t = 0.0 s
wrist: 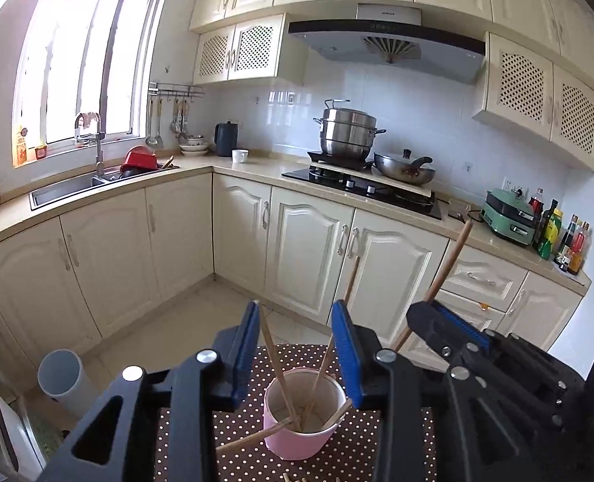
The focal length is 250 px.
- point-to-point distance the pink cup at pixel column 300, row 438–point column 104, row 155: 168 cm
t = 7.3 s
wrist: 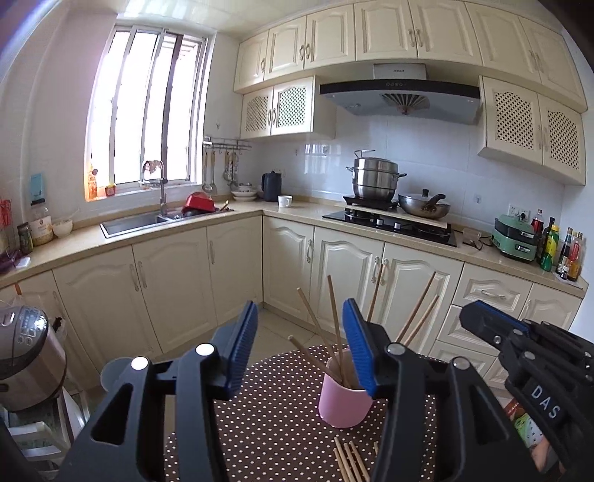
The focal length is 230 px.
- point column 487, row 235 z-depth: 110 cm
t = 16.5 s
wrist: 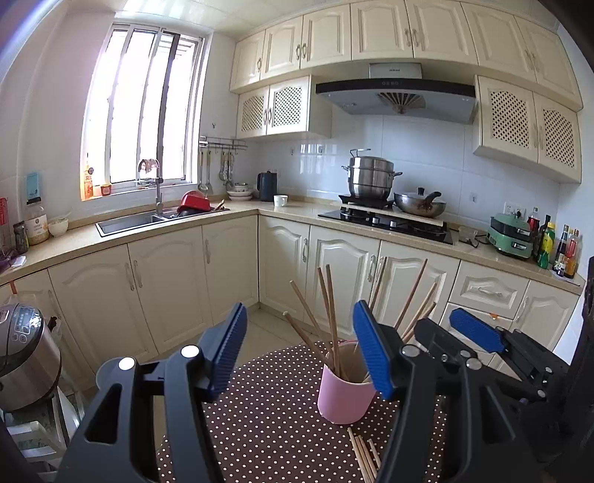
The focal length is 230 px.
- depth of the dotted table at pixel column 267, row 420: 27 cm
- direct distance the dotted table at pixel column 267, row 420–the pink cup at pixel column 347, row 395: 13 cm
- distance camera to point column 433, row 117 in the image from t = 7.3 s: 115 cm
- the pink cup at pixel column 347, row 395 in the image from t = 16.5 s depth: 24 cm
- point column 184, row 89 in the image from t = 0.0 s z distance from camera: 146 cm
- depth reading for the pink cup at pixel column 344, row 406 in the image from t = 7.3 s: 25 cm
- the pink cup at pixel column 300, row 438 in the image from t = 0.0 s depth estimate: 18 cm
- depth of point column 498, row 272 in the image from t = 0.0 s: 77 cm
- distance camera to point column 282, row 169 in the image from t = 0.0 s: 135 cm
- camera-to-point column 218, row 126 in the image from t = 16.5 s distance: 163 cm
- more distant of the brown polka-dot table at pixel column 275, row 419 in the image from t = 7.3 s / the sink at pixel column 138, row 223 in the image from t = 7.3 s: the sink
